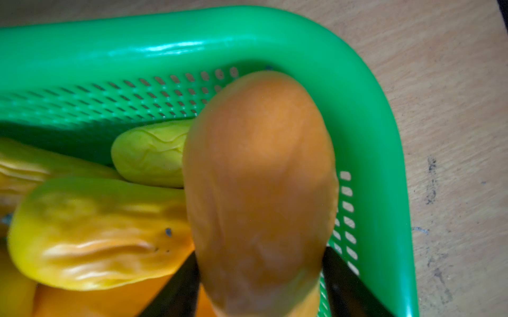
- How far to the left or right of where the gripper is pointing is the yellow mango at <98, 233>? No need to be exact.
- It comes to 81 mm left.
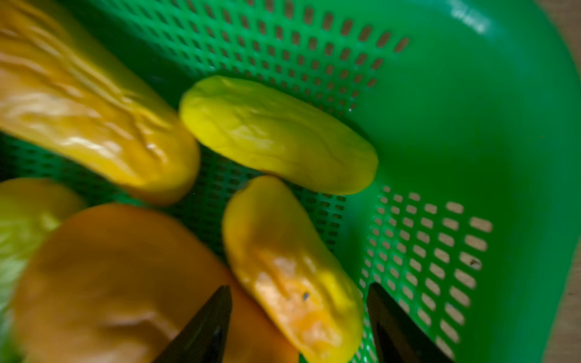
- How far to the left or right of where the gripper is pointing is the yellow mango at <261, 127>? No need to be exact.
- It comes to 21 mm left.
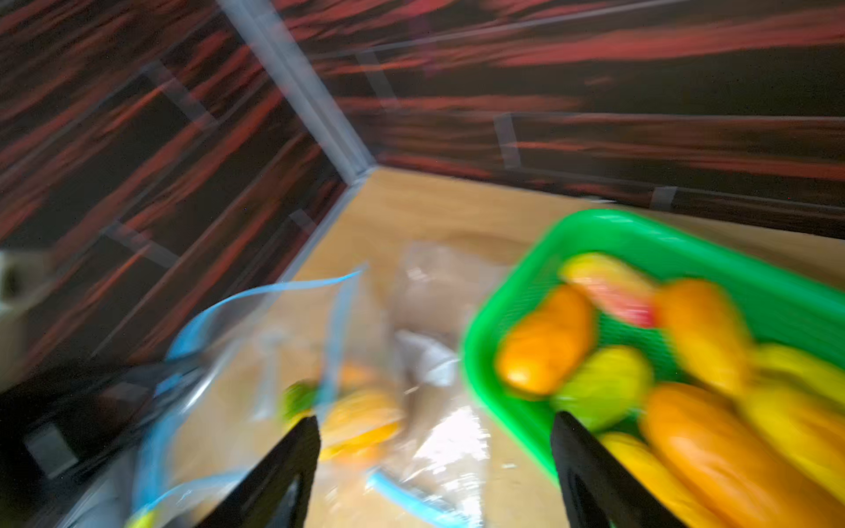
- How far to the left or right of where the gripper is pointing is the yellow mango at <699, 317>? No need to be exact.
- It comes to 260 mm right.
